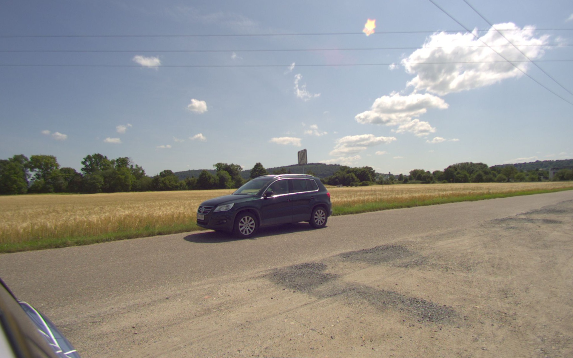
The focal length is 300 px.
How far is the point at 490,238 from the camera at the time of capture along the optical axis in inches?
294

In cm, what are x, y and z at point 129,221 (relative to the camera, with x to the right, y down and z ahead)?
(-493, 137, 967)

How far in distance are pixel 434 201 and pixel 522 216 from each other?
293 inches

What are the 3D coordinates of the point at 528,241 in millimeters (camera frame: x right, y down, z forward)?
(5759, 1454, 6970)

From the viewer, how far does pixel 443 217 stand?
1154 cm

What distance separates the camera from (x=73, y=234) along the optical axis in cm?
872

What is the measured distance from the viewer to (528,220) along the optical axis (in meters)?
10.6

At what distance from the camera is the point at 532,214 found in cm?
1227

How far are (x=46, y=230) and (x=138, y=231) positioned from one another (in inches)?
93.4

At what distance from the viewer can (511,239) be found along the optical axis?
7.47 meters

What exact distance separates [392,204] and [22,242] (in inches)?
622

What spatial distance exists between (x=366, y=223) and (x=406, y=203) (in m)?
9.52

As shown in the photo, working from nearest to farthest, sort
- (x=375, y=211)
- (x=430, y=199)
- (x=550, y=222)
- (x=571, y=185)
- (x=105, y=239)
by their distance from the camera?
(x=105, y=239), (x=550, y=222), (x=375, y=211), (x=430, y=199), (x=571, y=185)

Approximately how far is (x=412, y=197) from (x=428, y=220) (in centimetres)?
886

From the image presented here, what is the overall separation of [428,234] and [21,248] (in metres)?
10.2

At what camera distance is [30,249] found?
686cm

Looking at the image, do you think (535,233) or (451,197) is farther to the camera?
(451,197)

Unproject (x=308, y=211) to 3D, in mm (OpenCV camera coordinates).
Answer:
(798, 963, 8881)

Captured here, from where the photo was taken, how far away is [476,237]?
7629 mm

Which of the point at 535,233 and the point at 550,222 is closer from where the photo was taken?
the point at 535,233

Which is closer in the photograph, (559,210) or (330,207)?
(330,207)

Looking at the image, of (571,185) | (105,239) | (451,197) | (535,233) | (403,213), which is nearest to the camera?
(105,239)

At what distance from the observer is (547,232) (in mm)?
8425
